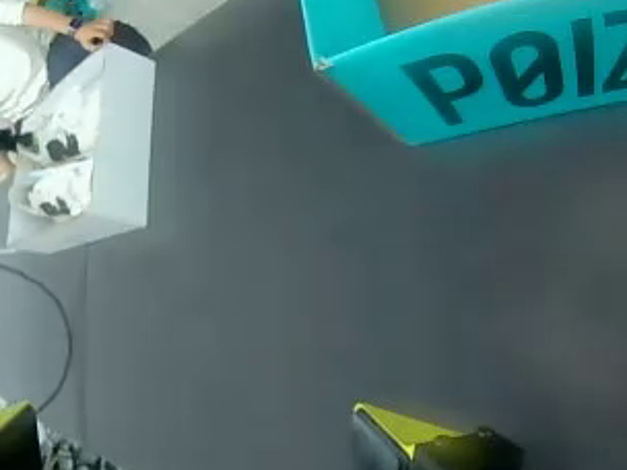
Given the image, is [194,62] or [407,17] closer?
[407,17]

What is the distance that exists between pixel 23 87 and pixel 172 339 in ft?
3.993

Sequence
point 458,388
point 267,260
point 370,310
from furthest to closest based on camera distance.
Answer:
point 267,260, point 370,310, point 458,388

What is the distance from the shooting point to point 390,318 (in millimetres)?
385

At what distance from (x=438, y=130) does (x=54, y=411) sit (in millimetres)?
847

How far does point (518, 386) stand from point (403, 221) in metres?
0.176

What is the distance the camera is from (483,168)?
355mm

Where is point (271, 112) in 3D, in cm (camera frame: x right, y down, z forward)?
(-4.6, -14.4, 49.9)

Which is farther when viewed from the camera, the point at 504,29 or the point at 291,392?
the point at 291,392

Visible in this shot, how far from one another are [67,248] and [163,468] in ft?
1.504

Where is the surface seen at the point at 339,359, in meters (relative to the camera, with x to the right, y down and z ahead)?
(0.028, 0.118, 0.407)

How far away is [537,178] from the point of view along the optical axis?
0.327 m

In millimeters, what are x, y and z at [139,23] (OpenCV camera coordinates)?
(-971, -1294, 2250)

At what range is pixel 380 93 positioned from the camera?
0.302 meters

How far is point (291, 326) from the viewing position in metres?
0.441

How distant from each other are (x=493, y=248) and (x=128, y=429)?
55.8cm

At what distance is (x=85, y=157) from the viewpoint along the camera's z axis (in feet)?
2.302

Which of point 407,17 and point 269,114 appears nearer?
point 407,17

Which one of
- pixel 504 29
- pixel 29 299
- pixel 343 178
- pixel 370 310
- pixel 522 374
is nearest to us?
pixel 504 29

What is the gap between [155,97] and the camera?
0.641 metres

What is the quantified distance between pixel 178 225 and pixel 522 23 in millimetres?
482

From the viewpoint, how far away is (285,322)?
17.60 inches

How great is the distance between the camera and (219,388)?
48.3 centimetres
